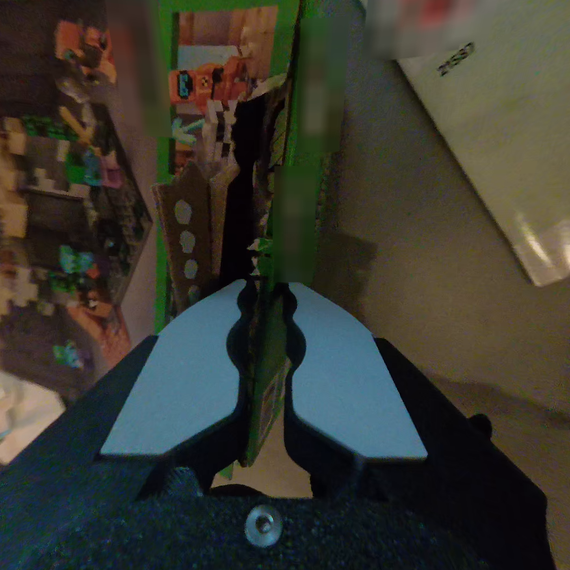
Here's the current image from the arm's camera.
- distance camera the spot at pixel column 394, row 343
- About 20.6 centimeters
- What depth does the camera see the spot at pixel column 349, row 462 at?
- About 6.1 centimeters
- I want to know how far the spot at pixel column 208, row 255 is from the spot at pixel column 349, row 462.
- About 9.0 centimeters
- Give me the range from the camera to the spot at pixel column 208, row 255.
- About 12.5 centimeters
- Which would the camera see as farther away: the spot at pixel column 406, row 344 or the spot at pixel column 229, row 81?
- The spot at pixel column 406, row 344
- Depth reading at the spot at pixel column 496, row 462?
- About 6.2 centimeters
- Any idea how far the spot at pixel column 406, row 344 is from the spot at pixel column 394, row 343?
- About 0.7 centimeters
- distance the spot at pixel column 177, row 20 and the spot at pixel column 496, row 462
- About 15.9 centimeters
